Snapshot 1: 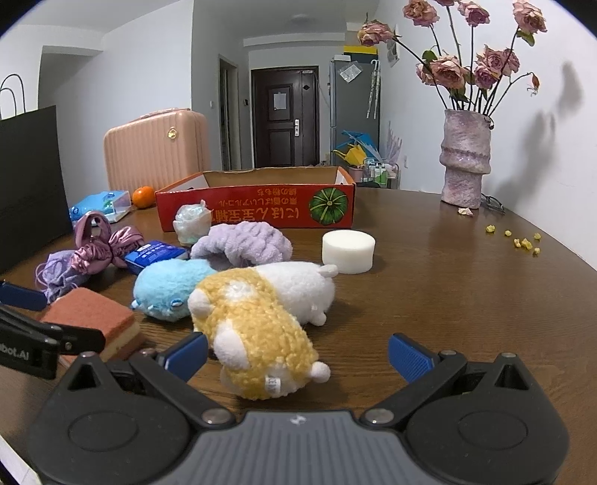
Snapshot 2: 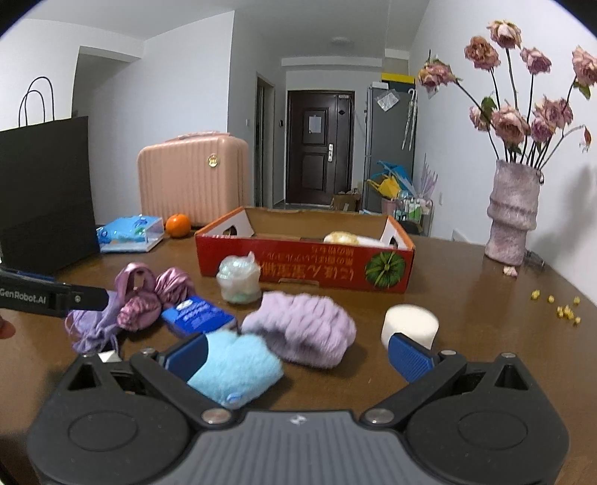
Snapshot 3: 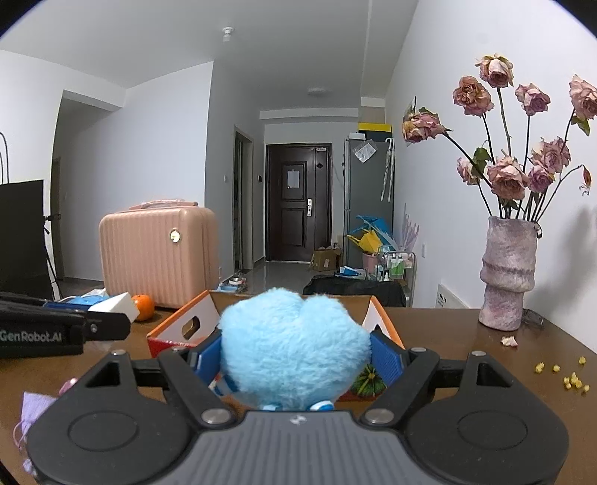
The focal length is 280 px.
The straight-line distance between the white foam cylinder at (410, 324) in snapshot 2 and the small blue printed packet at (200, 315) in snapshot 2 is 22.2 cm.
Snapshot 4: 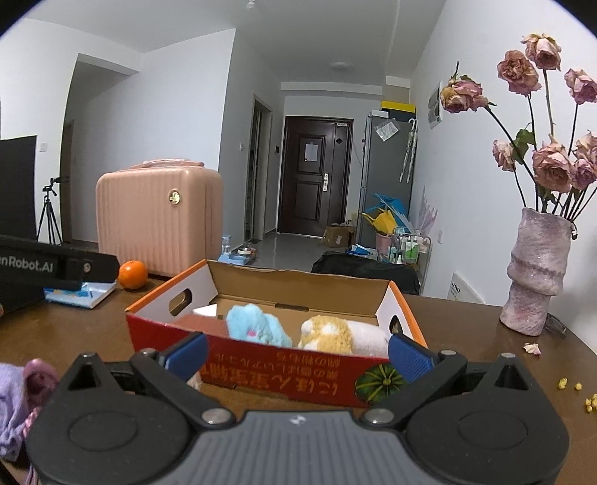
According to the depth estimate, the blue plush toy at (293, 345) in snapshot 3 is 11.5 cm from the camera.
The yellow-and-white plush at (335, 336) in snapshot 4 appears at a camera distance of 30.0 cm.
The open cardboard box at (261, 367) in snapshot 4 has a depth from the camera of 25.6 cm.
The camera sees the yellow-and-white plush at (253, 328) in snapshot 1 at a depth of 14.2 cm.
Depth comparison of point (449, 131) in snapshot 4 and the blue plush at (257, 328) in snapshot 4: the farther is point (449, 131) in snapshot 4.
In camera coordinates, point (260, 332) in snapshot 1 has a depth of 14.0 cm.
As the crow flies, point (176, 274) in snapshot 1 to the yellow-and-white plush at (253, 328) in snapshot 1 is 12.3 cm.
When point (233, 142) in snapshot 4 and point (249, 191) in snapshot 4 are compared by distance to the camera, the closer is point (233, 142) in snapshot 4.
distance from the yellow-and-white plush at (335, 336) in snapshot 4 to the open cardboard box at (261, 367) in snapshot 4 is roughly 9.1 cm
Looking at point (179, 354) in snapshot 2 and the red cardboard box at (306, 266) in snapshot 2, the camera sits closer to point (179, 354) in snapshot 2.
